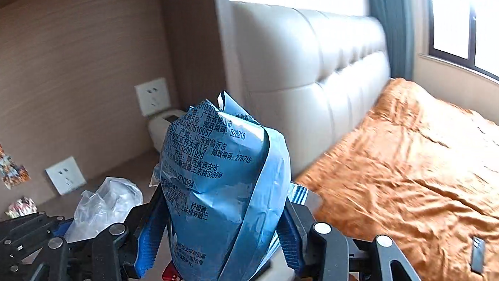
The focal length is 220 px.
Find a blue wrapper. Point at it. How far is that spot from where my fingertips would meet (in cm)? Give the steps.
Where the fingertips would meet: at (221, 194), depth ~ 12.9 cm
Blue wrapper: at (223, 168), depth ~ 8.3 cm
Ahead = object depth - fingertip depth = 8.3 - 12.9 = -4.6 cm
Right of the fingertips ~ 0.0 cm
Down from the fingertips ~ -2.3 cm
Distance = sqrt(ahead**2 + right**2 + down**2) = sqrt((-4.6)**2 + 0.0**2 + (-2.3)**2) = 5.1 cm
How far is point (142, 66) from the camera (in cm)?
52.1
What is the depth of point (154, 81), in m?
0.551
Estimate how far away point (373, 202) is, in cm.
60.3
